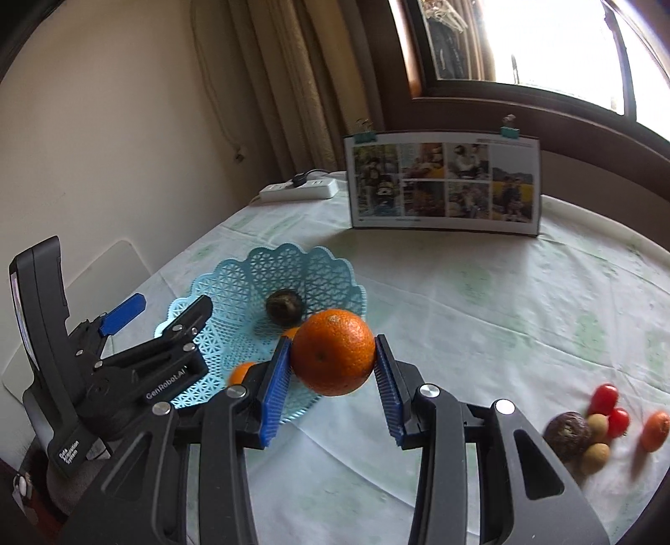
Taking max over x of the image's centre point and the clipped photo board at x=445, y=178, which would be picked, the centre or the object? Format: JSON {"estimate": "the object"}
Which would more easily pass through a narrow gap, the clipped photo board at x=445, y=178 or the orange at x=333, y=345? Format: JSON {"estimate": "the orange"}
